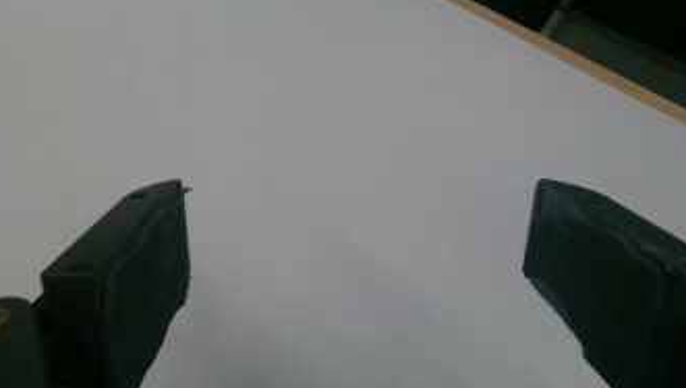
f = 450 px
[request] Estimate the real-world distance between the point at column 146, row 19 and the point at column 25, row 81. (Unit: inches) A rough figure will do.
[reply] 3 inches
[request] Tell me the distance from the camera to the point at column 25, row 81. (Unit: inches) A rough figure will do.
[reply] 8 inches
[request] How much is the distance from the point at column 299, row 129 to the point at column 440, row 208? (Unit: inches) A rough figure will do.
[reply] 3 inches
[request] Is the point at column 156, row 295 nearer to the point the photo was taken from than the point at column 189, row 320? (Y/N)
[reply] Y
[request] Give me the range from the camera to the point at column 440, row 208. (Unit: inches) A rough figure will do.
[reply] 9 inches
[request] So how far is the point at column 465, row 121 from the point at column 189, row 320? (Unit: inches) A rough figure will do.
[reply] 8 inches
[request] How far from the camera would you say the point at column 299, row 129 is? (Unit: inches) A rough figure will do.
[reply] 9 inches
